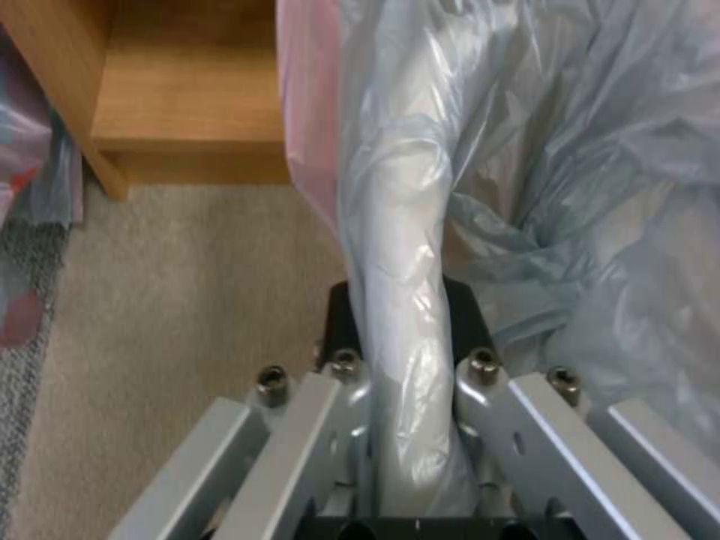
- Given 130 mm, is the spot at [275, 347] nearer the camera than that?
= Nope
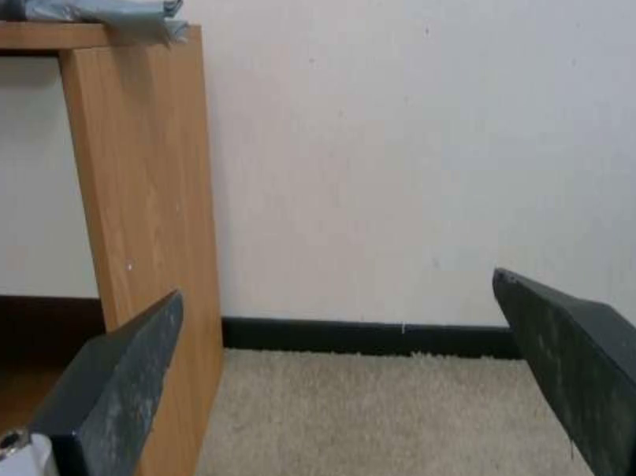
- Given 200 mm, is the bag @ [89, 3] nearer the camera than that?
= Nope
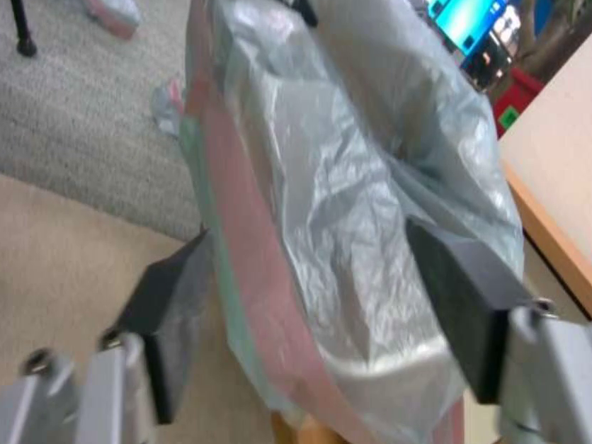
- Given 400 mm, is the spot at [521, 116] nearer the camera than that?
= Nope
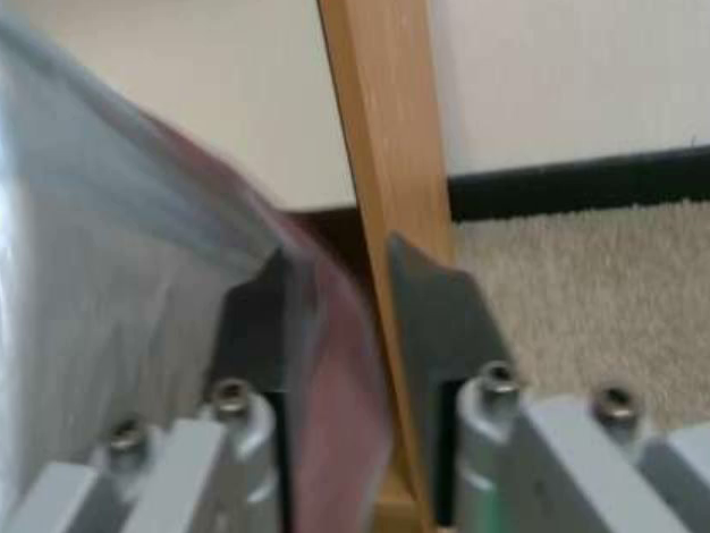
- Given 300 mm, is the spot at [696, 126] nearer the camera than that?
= Nope
